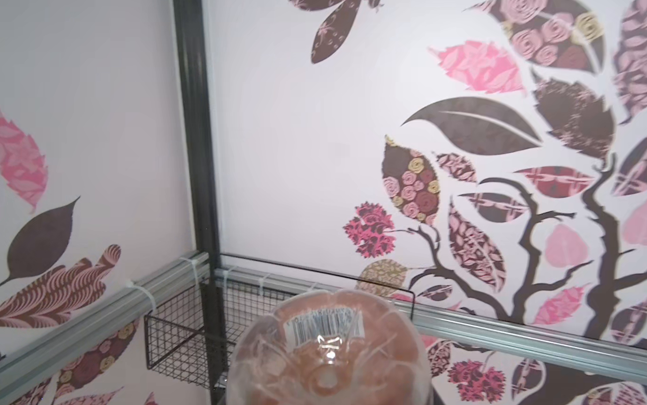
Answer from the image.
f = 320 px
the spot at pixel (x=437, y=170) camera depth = 44 cm
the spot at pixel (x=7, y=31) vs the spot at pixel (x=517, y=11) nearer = the spot at pixel (x=7, y=31)
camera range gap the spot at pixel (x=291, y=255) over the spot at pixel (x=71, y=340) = 19 cm
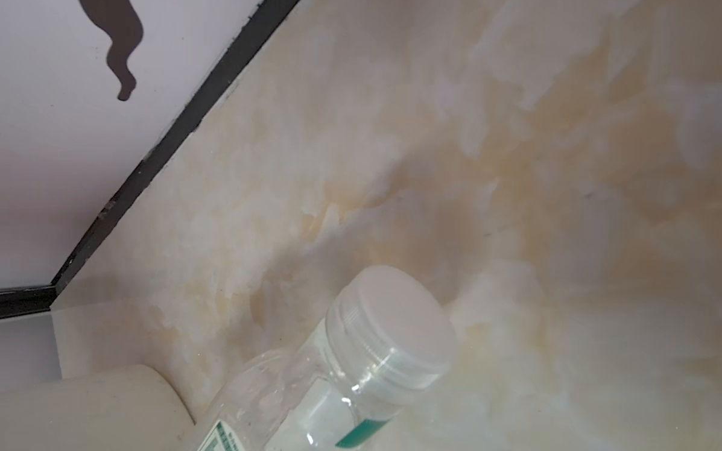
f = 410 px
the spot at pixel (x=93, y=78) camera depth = 25 cm
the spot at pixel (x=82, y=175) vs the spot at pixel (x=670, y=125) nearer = the spot at pixel (x=670, y=125)
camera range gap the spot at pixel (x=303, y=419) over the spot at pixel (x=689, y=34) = 2 cm
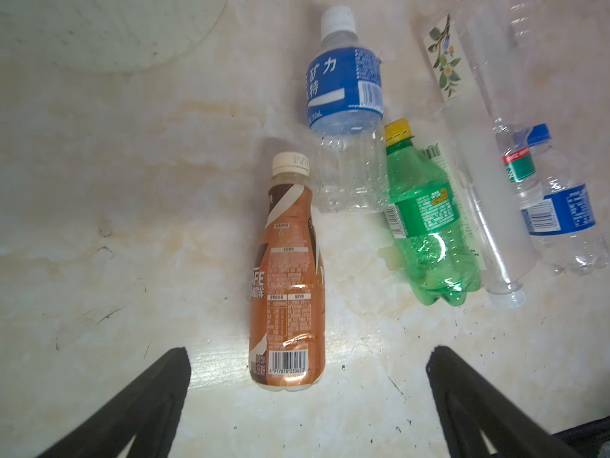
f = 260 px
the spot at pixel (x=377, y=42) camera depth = 27 cm
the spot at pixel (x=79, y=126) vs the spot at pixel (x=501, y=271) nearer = the spot at pixel (x=79, y=126)
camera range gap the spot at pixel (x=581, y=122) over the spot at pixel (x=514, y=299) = 9 cm
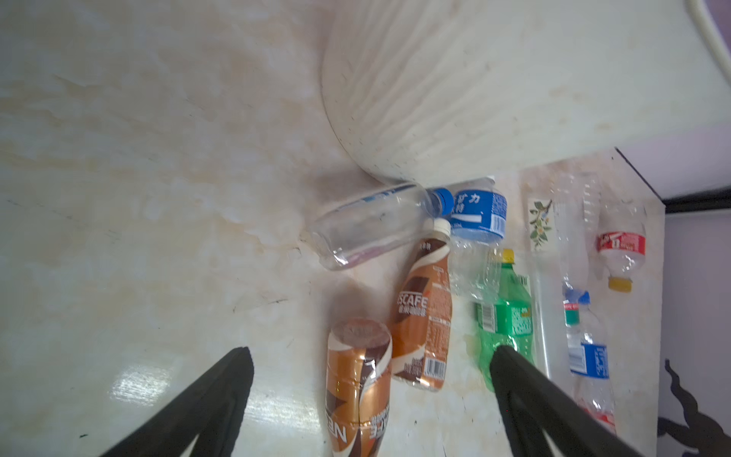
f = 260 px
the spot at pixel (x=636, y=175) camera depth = 61 cm
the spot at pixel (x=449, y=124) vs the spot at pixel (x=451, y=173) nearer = the spot at pixel (x=449, y=124)
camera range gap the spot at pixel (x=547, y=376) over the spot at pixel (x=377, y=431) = 10 cm
